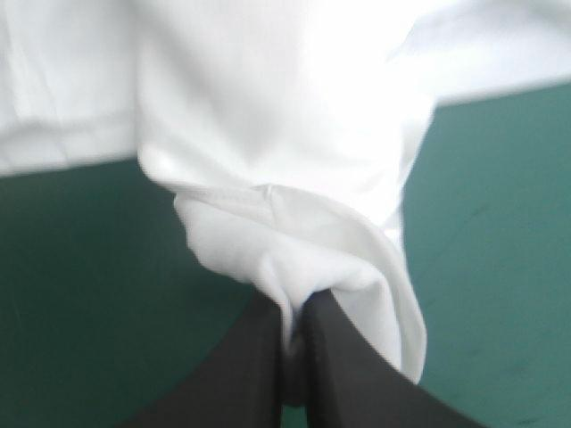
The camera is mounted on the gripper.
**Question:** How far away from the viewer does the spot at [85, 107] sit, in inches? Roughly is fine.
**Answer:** 8in.

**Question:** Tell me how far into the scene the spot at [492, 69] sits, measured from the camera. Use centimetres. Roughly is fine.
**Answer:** 19cm.

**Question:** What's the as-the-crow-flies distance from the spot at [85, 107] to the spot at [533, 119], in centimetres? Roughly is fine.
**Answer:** 20cm.

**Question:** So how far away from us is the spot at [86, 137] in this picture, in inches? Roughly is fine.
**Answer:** 8in.

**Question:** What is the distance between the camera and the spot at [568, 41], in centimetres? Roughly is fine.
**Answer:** 20cm.

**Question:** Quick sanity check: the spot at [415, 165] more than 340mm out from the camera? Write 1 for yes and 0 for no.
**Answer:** 0

